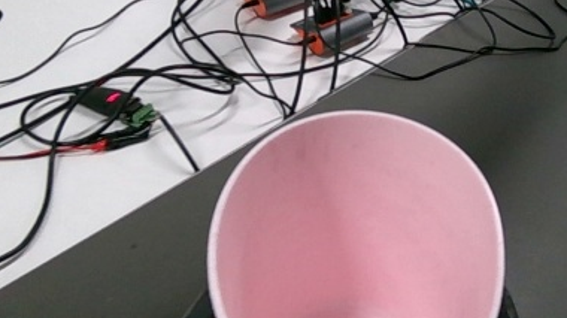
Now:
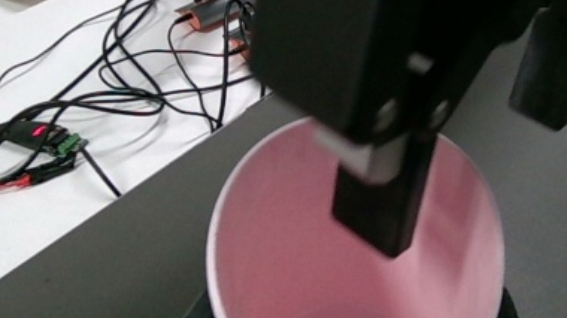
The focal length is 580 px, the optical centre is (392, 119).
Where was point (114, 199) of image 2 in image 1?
[191, 174]
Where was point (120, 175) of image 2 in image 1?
[195, 150]
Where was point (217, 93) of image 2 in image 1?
[289, 80]
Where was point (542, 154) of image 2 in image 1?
out of view
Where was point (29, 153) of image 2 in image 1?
[101, 118]
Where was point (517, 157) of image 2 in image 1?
out of view
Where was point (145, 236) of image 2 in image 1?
hidden
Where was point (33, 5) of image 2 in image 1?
out of view
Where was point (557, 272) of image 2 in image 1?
out of view
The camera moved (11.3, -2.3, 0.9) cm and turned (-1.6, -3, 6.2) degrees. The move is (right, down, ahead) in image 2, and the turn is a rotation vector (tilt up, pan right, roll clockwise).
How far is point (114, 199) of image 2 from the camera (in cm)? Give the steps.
Match in image 1: (191, 174)
Lens distortion: small
With the camera's turn undone = (191, 174) rotated by (1.6, 3, -6.2) degrees = (231, 176)
Disparity in x = 231 - 114 = 117 px
Pixels from centre = 231 - 392 = -161 px
Depth = (focal length * move right - pixels from centre * move ahead) / disparity = (580 * 11.3 - (-161) * 0.9) / 117 = (6554 - (-144.9)) / 117 = 6698.9 / 117 = 57.3 cm
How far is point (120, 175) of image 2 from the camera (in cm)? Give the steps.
Match in image 1: (195, 150)
Lens distortion: small
With the camera's turn undone = (195, 150) rotated by (1.6, 3, -6.2) degrees = (232, 153)
Disparity in x = 232 - 120 = 112 px
Pixels from centre = 232 - 392 = -160 px
Depth = (focal length * move right - pixels from centre * move ahead) / disparity = (580 * 11.3 - (-160) * 0.9) / 112 = (6554 - (-144)) / 112 = 6698 / 112 = 59.8 cm
